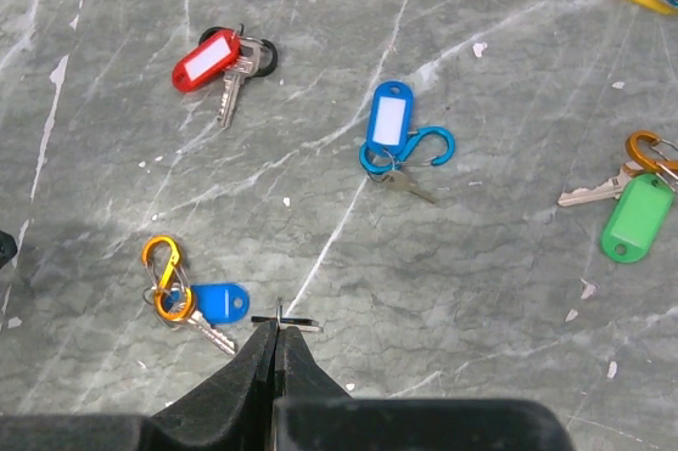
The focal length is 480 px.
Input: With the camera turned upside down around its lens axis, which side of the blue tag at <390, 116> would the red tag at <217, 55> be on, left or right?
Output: Right.
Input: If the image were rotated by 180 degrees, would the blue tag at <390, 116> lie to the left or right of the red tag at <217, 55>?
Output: Left.
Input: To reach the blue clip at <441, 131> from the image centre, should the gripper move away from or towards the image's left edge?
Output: Away from.
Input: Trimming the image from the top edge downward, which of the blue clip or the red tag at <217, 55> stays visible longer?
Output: The blue clip.
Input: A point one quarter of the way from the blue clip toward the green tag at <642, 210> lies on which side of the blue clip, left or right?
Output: Right.
